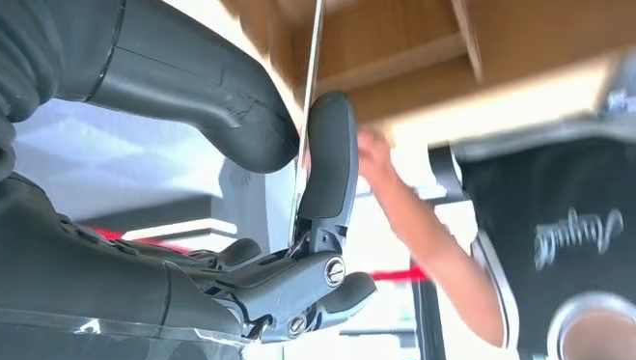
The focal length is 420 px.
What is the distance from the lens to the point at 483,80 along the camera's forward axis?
0.212 meters

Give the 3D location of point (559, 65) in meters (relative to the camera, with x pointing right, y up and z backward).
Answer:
(0.114, 0.054, -0.198)

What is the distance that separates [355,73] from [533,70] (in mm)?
86

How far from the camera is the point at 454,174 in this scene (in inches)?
38.75

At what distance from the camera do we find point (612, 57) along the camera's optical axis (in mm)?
189

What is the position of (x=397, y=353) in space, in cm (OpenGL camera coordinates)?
(67.0, -148.0, -356.9)

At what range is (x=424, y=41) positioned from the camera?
204mm

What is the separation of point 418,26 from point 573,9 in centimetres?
7.4

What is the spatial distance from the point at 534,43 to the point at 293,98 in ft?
0.408

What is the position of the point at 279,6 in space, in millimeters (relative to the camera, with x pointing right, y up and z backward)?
(-23, 102, -241)

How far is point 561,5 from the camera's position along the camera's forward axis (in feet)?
0.678

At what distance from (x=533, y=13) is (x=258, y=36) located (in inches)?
5.51

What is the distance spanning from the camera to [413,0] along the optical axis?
0.215 meters

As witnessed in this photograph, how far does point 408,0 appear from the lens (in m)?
0.216

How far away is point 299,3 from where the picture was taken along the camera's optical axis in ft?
0.784

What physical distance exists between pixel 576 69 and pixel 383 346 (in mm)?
3742

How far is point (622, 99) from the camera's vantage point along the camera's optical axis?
49.8 cm
